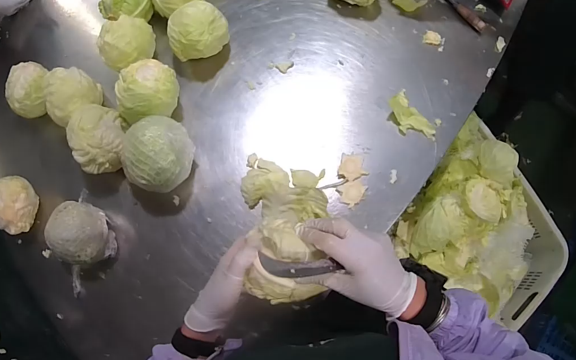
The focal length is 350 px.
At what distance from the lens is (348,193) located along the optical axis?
0.61m

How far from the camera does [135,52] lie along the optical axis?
600 mm

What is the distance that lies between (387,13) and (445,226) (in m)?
0.50

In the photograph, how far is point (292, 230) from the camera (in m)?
0.39

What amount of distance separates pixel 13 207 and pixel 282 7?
71.8cm

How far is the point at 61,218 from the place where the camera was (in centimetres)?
49.7

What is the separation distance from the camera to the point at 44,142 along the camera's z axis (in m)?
0.66

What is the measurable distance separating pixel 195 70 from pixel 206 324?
513 millimetres

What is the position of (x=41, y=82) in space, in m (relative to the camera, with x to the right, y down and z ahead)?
(-0.511, -0.179, 0.567)

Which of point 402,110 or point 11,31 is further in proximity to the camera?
point 11,31

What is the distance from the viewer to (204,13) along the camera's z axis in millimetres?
582

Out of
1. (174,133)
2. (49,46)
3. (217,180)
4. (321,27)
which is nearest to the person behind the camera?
(174,133)

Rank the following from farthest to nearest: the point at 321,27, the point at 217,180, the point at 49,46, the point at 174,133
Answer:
the point at 49,46
the point at 321,27
the point at 217,180
the point at 174,133

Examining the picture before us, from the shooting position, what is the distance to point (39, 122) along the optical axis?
2.187ft

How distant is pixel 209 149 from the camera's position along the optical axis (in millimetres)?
643

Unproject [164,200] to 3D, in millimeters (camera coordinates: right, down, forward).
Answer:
(-225, 44, 616)

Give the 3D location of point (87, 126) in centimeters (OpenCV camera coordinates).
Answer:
(-35.0, -8.1, 53.2)

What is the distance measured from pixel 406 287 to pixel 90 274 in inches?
22.09

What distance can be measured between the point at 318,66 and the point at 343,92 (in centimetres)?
7.6

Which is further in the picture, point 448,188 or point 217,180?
point 448,188

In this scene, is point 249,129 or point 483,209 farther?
point 483,209

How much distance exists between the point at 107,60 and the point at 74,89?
9.2 centimetres

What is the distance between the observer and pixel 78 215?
51.1 centimetres
